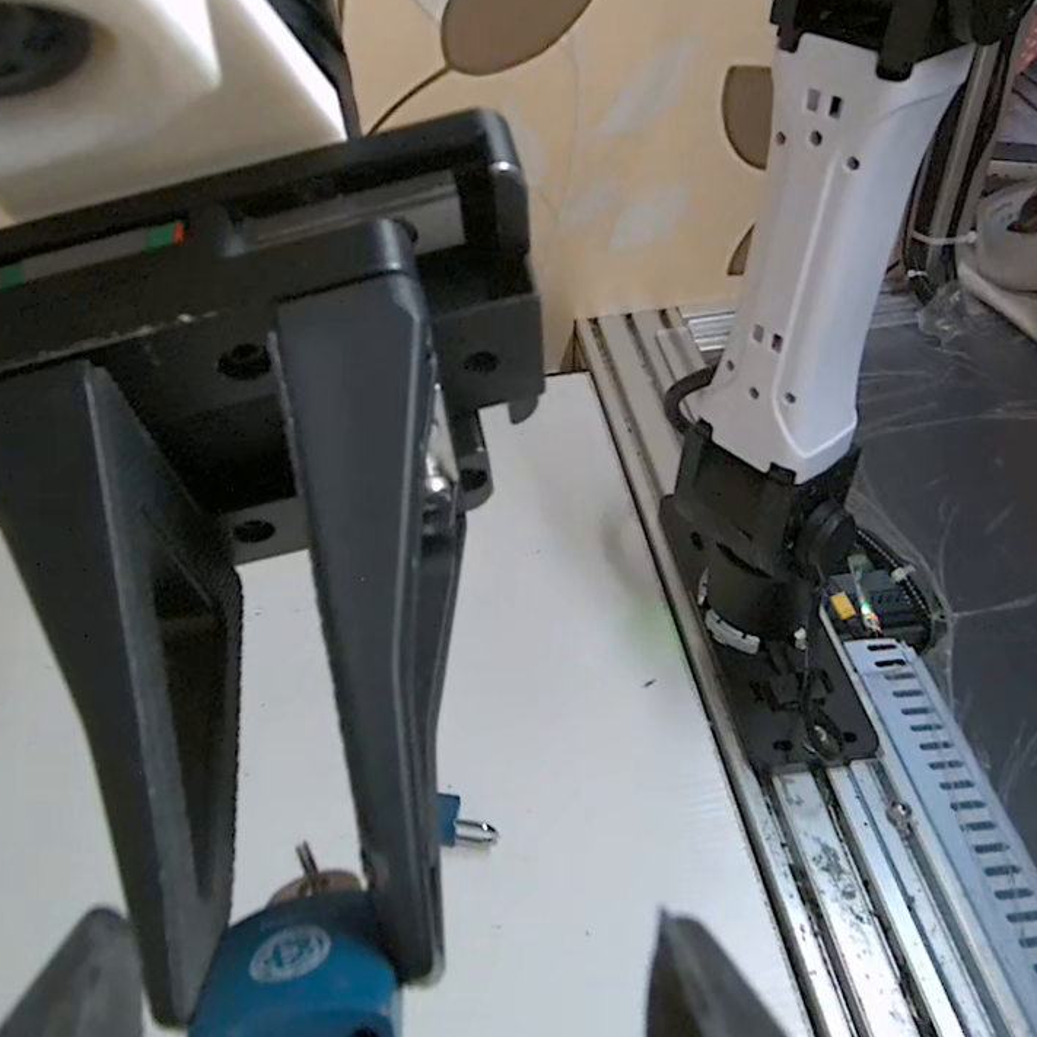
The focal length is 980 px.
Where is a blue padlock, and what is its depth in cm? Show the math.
Pixel: (296, 1014)
Edge pixels: (187, 1035), (396, 980)
Apparent size = √((396 − 187)² + (1035 − 980)²) = 216 px
Physical size ≈ 2.4 cm
Depth = focal length × physical size ÷ apparent size = 980 × 2.4 ÷ 216 = 10.9 cm
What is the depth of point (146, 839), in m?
0.117
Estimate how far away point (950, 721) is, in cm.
54.2
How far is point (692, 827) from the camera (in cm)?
51.9
